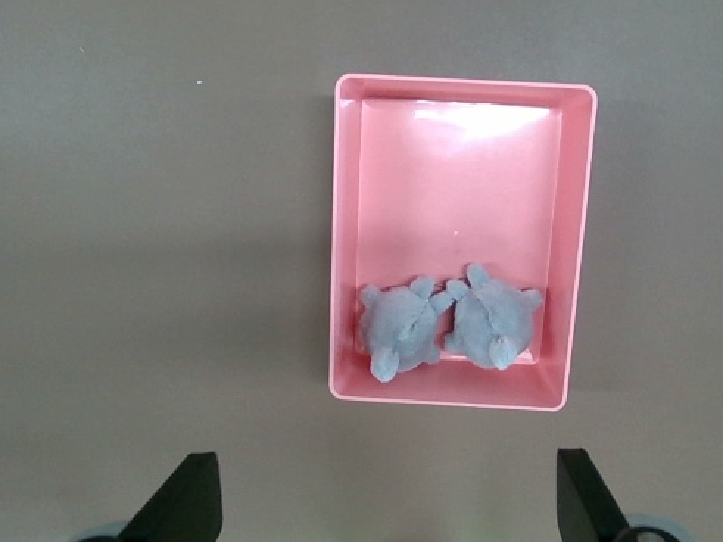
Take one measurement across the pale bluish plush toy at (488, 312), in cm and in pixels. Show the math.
Physical span ≈ 9.0 cm
Endpoints: (469, 358), (502, 281)
Span in the image = √((502 - 469)² + (358 - 281)²) = 84 px
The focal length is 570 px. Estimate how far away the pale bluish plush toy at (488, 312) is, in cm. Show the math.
Distance from the camera = focal length · physical span / span in the image = 570 · 9.0 / 84 = 61.1 cm
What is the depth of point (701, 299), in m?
0.65
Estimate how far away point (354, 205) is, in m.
0.63
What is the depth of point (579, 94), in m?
0.54
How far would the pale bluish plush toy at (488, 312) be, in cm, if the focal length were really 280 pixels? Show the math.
Distance from the camera = focal length · physical span / span in the image = 280 · 9.0 / 84 = 30.0 cm
